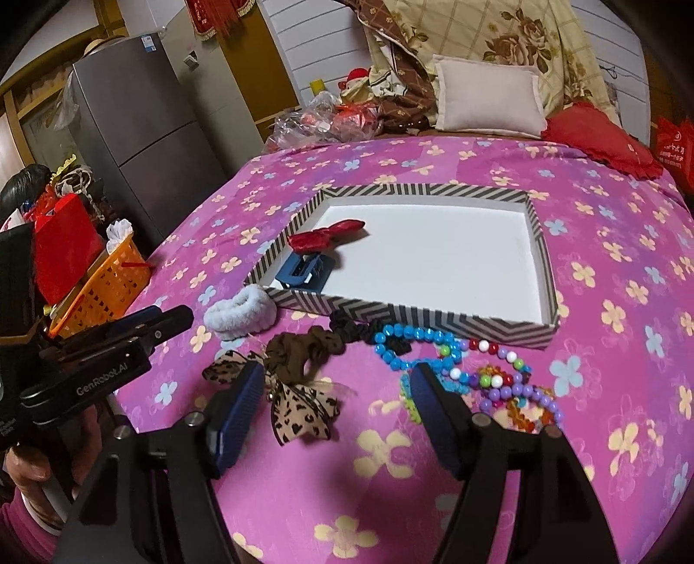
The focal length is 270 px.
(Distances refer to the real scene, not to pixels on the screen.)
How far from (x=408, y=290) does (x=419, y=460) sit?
0.558 ft

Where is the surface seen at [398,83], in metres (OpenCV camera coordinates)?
(0.239, -0.796, 0.732)

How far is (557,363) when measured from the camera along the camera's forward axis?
0.540 feet

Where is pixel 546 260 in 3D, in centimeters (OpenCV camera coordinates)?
(20.7, -3.6, 19.7)

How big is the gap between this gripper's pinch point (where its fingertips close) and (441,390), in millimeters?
55

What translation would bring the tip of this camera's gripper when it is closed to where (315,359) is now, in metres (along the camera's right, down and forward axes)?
(-0.018, 0.018, 0.099)

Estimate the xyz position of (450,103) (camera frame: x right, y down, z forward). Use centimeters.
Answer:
(40.4, -67.4, 67.6)

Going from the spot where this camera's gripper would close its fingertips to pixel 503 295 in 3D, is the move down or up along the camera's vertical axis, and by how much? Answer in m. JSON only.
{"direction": "up", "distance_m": 0.038}

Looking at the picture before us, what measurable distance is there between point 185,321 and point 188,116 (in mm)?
1487

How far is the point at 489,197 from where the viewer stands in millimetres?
309

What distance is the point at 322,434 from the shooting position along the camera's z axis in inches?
6.93

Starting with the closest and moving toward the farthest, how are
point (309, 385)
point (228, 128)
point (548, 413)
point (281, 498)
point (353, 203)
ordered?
point (548, 413), point (281, 498), point (309, 385), point (353, 203), point (228, 128)

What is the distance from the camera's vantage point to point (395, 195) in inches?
14.94

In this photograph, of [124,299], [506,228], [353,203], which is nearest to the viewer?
[506,228]

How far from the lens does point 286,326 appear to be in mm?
295

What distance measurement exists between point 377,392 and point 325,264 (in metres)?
0.17

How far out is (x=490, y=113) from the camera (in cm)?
59.9

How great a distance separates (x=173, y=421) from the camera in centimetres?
24.4

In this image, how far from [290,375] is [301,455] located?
69mm

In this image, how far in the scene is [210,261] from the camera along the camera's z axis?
465 millimetres

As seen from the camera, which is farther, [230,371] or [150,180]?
[150,180]

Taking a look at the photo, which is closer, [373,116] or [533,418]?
[533,418]

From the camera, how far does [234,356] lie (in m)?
0.25

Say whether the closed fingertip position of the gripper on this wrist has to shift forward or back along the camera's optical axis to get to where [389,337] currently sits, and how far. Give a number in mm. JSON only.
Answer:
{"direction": "forward", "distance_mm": 95}

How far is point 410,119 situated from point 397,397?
0.90 metres

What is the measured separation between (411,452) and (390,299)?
0.504 ft

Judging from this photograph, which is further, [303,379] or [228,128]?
[228,128]
